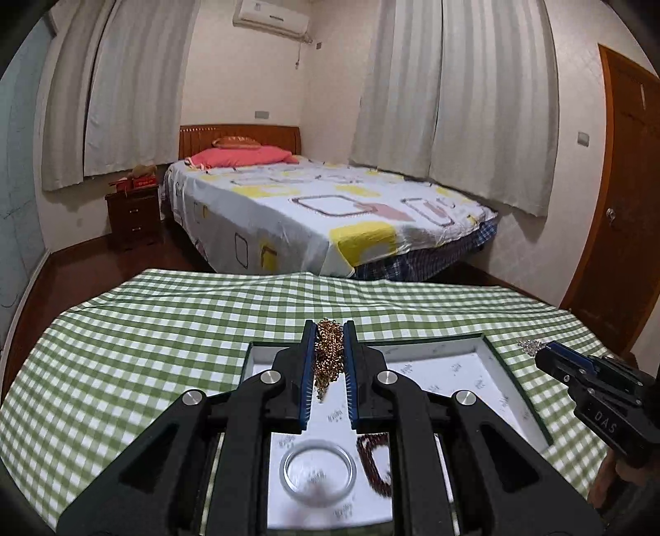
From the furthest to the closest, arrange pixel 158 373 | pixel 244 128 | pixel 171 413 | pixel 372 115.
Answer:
pixel 244 128
pixel 372 115
pixel 158 373
pixel 171 413

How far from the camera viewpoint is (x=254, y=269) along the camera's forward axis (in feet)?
2.540

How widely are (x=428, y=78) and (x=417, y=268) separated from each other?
4.958 feet

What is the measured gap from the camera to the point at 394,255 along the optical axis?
0.664m

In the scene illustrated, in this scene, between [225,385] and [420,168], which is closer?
[225,385]

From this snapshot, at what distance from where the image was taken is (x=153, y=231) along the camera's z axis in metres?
1.650

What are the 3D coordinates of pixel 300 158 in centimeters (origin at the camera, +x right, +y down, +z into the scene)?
(-30.4, -110.0, 243.6)

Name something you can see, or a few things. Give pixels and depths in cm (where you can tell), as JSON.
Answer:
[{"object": "dark bead bracelet", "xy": [375, 461]}, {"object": "red pillow", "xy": [241, 155], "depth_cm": 181.8}, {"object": "gold chain", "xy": [327, 356]}, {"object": "wooden door", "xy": [619, 198]}, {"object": "round table", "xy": [123, 351], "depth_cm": 25.5}, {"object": "air conditioner", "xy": [270, 18]}]

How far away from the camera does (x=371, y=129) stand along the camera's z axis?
1874 millimetres

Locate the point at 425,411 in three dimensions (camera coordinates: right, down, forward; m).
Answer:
(0.027, 0.041, 0.060)

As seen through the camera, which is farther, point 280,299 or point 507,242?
point 507,242

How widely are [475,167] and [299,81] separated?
7.192 ft

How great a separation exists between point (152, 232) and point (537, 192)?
271.6cm

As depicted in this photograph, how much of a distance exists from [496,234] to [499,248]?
92mm

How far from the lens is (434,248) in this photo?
2.831 feet

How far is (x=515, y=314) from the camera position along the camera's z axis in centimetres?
42.6

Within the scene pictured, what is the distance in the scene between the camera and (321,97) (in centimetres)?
226.7

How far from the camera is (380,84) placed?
166.8 centimetres
